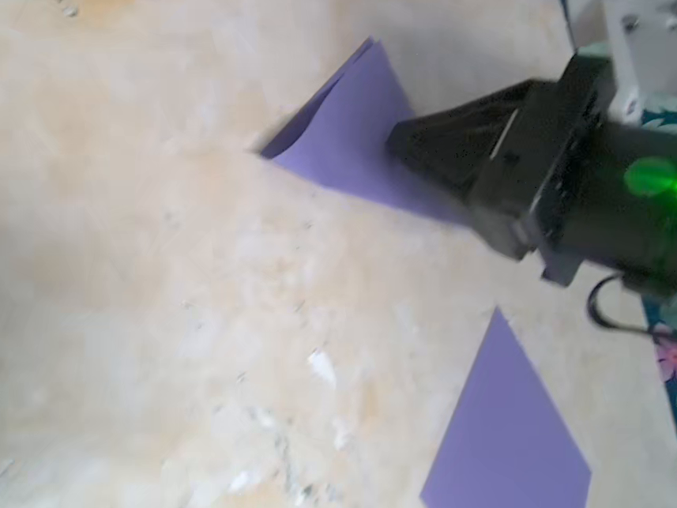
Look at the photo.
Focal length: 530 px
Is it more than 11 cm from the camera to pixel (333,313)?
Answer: Yes.
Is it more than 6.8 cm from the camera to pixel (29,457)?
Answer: Yes.
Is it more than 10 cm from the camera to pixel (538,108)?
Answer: Yes.
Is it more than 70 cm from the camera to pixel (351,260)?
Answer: No.
